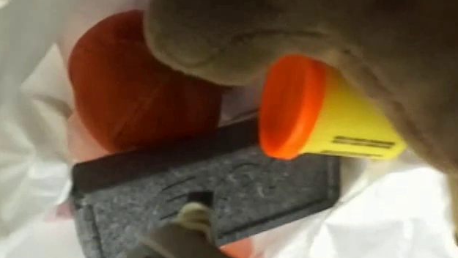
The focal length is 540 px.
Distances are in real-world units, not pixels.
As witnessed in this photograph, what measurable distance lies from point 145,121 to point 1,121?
0.082m

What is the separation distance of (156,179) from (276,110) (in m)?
0.061

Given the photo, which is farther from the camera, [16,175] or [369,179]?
[369,179]

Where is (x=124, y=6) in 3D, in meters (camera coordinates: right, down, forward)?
(-0.053, -0.062, 0.278)

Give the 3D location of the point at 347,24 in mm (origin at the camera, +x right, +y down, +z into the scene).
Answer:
(33, -29, 150)

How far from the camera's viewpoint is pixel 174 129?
0.811 ft

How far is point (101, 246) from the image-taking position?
0.229m

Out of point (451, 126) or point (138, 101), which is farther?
point (138, 101)

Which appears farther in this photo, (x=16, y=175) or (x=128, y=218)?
(x=128, y=218)

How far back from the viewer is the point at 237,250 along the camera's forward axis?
0.278 meters

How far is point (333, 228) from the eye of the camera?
0.274 metres

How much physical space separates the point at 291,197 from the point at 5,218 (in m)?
0.130

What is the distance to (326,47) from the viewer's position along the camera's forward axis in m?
0.157

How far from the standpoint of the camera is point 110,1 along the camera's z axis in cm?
27.8

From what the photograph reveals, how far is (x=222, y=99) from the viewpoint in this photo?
26.0 centimetres

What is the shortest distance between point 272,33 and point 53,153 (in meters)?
0.087

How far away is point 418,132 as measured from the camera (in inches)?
6.44
